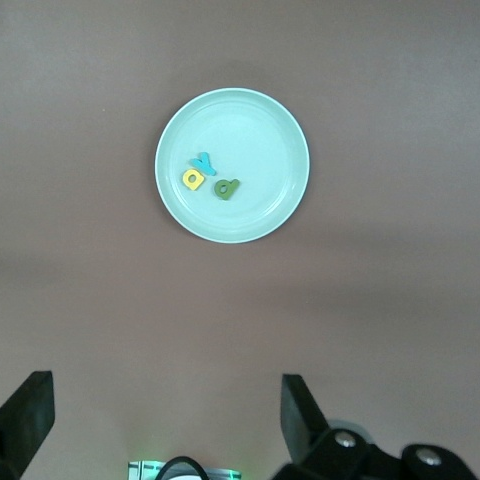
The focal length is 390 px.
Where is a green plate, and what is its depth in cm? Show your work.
Position in the image: (268, 136)
Edge pixels: (154, 166), (309, 166)
Size in pixels = 309 − 154 = 155 px
Real size ≈ 19.9 cm
Distance from the camera = focal length × real size ÷ size in pixels = 390 × 19.9 ÷ 155 = 50.1 cm
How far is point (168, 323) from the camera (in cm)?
59.2
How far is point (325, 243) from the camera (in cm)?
54.7
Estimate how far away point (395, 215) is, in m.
0.533
